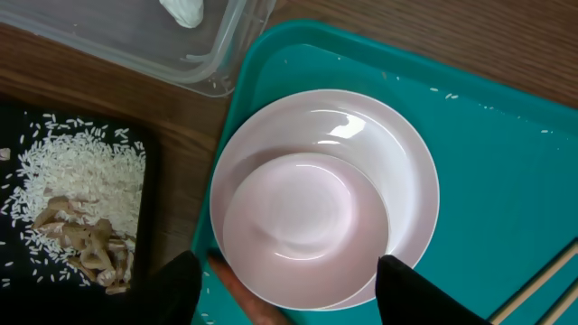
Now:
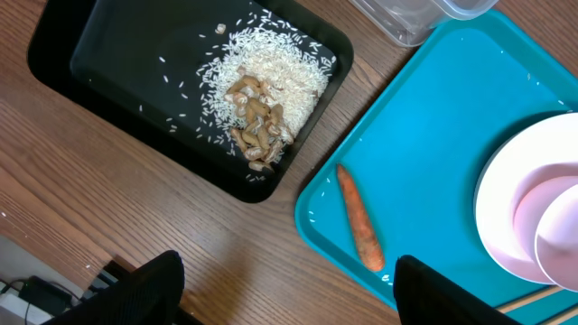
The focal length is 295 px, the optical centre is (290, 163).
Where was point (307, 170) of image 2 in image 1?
hidden
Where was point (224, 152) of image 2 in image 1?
[76, 285]
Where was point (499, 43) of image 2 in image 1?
[333, 50]
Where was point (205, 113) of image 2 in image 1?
[34, 252]
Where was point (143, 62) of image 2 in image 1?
out of view
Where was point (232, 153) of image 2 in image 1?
[86, 283]
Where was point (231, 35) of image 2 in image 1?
[21, 157]
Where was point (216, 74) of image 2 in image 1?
[24, 206]
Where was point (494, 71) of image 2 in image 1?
[342, 83]
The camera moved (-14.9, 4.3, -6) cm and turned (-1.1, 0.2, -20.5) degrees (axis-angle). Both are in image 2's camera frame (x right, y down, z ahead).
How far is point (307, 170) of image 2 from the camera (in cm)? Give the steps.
Match in image 1: hidden, so can't triangulate
Estimated depth: about 32.9 cm
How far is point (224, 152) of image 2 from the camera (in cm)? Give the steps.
Match in image 1: (76, 285)
Lens distortion: small
Without the rotation = (76, 285) rotated by (1.1, -0.2, 20.5) degrees = (47, 197)
Disparity in x = 47 - 224 = -177 px
Pixels from centre = 47 - 290 = -243 px
Depth = (focal length * move right - pixels from centre * move ahead) / disparity = (295 * (-14.9) - (-243) * (-6)) / (-177) = (-4395.5 - 1458) / (-177) = -5853.5 / (-177) = 33.1 cm
